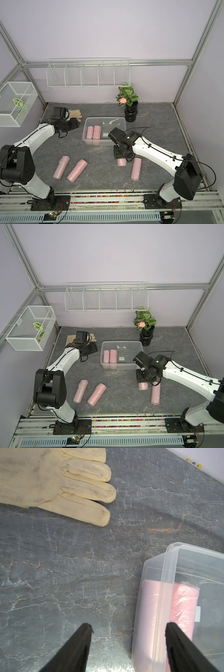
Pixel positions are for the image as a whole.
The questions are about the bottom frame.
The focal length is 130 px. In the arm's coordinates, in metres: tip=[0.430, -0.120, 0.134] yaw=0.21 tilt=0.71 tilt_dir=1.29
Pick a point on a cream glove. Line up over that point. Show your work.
Cream glove: at (33, 480)
Spot straight below the gripper: (98, 602)
Offset right in the image ≈ -0.099 m
Offset up in the image ≈ 0.164 m
Image right, in the arm's axes = (cos(yaw), sin(yaw)) = (cos(0.21), sin(0.21)) = (0.978, 0.208)
Image up, in the arm's axes = (-sin(yaw), cos(yaw)) = (-0.208, 0.978)
Move = offset right × image right + offset up × image up = -0.099 × (0.978, 0.208) + 0.164 × (-0.208, 0.978) = (-0.131, 0.140) m
Target = tip + move = (0.430, -0.120) + (-0.131, 0.140) = (0.299, 0.020) m
Distance to move = √((-0.131)² + 0.140²) = 0.192 m
Lined up already (within 0.02 m)? 0.192 ≥ 0.02, so no
